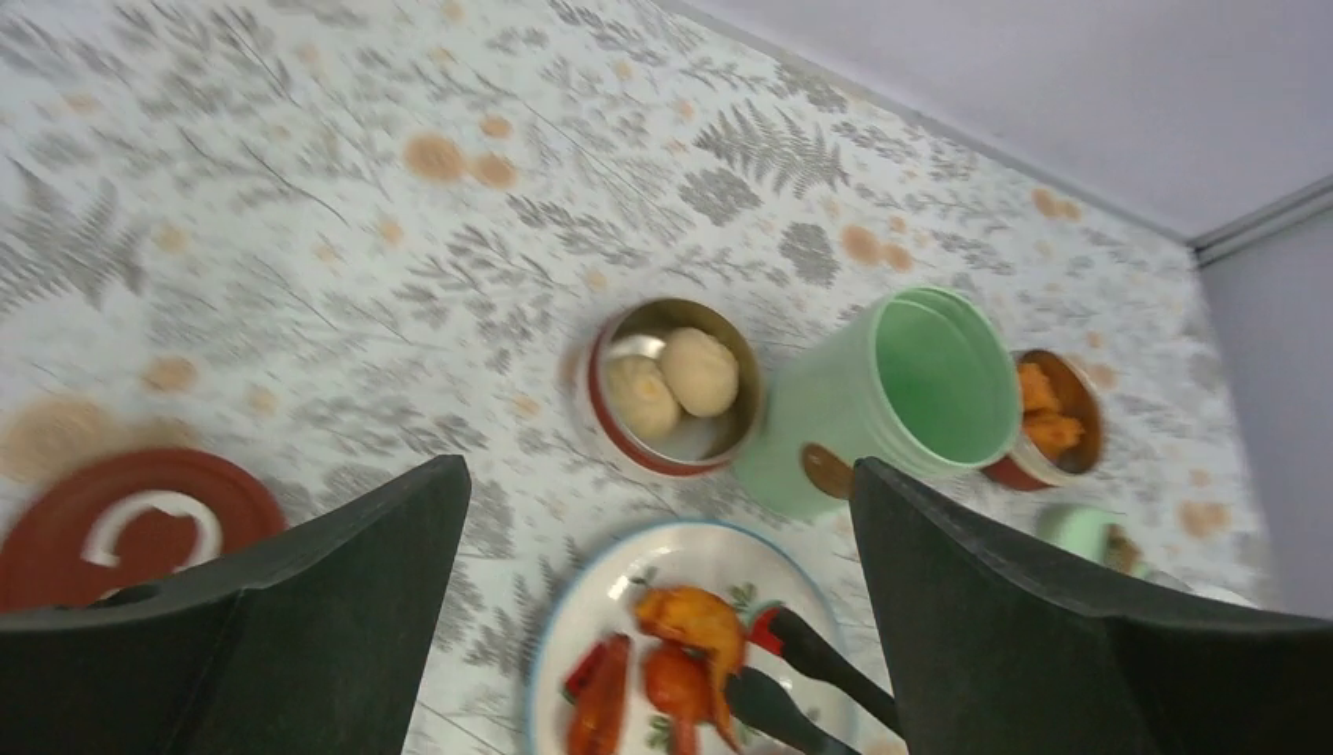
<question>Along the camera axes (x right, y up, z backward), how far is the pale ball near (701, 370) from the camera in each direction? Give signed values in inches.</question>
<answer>(0.8, 0.4, -16.6)</answer>
